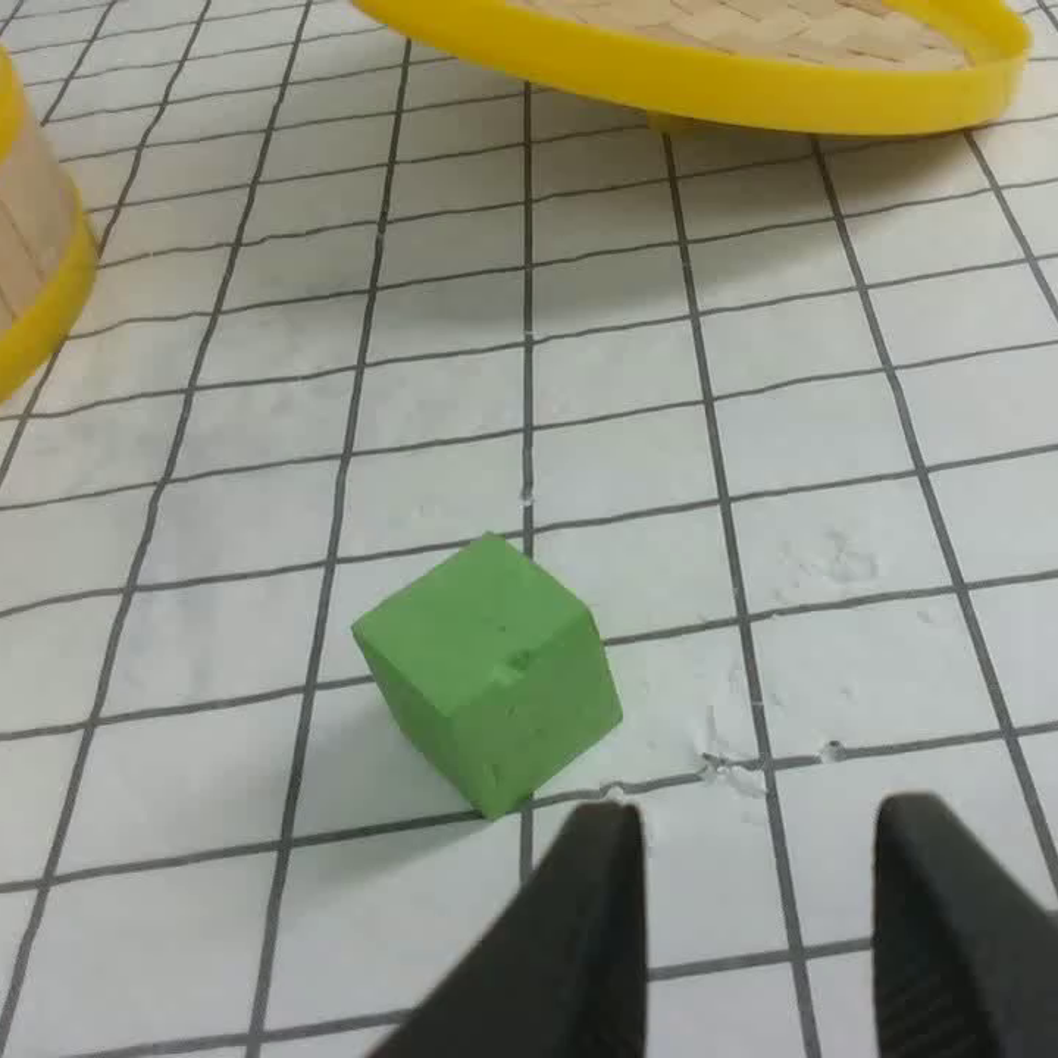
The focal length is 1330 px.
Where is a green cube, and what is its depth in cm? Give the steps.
Pixel: (487, 675)
Edges: (429, 570), (562, 770)
Size in the image = √((562 - 429)² + (770 - 570)²) = 240 px
Real size ≈ 4.7 cm
Depth = focal length · real size / size in the image = 1330 · 4.7 / 240 = 26.0 cm
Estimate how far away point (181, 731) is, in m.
0.288
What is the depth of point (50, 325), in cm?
40.4
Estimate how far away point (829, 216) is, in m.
0.402
